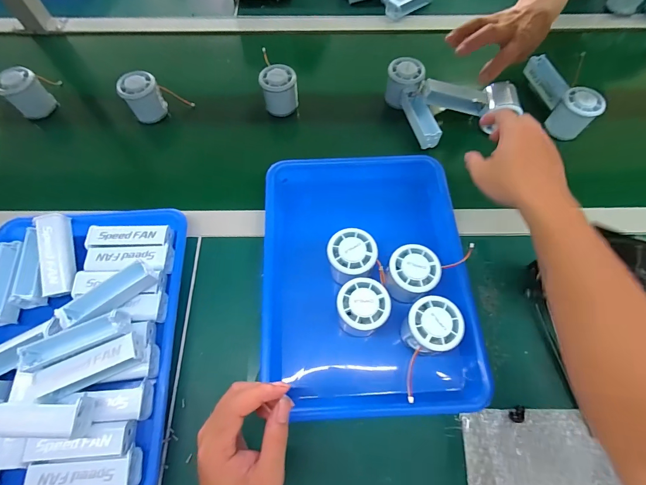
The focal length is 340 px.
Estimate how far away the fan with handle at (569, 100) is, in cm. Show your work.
Edges: (526, 62), (602, 114)
Real size ≈ 14.8 cm
Apparent size = sqrt((602 - 526)^2 + (114 - 62)^2) = 92 px
Depth = focal length * real size / apparent size = 340 * 14.8 / 92 = 54.7 cm
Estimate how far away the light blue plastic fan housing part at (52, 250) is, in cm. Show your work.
Edges: (49, 213), (60, 296)
Real size ≈ 10.3 cm
Apparent size = sqrt((60 - 49)^2 + (296 - 213)^2) = 84 px
Depth = focal length * real size / apparent size = 340 * 10.3 / 84 = 41.7 cm
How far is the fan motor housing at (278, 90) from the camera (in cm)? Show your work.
Edges: (278, 64), (278, 117)
Real size ≈ 8.7 cm
Apparent size = 117 - 64 = 53 px
Depth = focal length * real size / apparent size = 340 * 8.7 / 53 = 55.8 cm
